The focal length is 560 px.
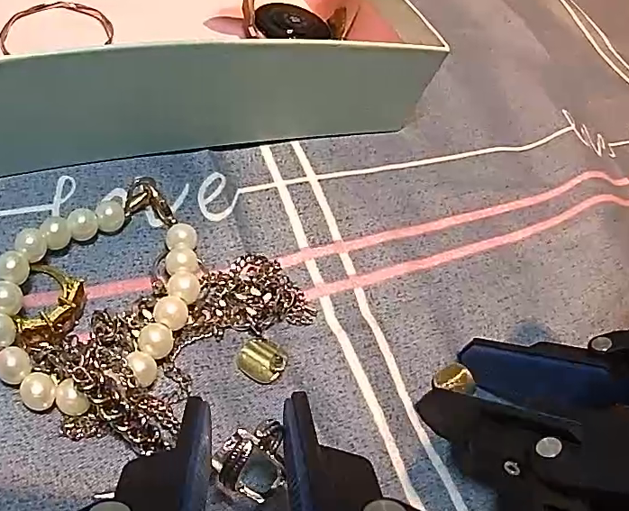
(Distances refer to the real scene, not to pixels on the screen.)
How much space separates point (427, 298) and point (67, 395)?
12.5cm

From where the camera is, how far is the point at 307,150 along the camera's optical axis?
0.718ft

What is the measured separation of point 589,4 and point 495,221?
1.153 ft

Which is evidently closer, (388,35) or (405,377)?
(405,377)

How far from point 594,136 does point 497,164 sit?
0.104 metres

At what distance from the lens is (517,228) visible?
0.227 m

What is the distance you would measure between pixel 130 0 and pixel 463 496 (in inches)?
9.91

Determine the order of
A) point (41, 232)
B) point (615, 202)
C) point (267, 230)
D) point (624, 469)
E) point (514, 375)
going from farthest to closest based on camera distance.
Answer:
point (615, 202), point (267, 230), point (514, 375), point (41, 232), point (624, 469)

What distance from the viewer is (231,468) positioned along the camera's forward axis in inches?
5.29

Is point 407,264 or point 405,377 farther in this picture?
point 407,264

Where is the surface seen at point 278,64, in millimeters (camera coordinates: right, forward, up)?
(-11, 178, 64)

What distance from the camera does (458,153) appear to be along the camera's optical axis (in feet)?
0.805

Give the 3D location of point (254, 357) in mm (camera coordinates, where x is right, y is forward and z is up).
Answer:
(-17, 160, -30)

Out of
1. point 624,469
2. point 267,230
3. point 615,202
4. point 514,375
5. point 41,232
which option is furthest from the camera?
point 615,202

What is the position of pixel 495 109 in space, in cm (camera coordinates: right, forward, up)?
(9.6, 27.4, 7.6)

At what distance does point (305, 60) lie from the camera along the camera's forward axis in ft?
0.596

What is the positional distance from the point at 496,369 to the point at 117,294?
0.124 meters

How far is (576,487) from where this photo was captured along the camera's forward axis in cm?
11.2

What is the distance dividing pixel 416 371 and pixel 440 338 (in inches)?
0.69

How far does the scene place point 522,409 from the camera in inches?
5.67

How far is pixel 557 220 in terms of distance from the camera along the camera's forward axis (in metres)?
0.235

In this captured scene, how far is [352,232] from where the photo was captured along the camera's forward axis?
0.660 ft

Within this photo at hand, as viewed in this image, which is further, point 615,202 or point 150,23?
point 615,202
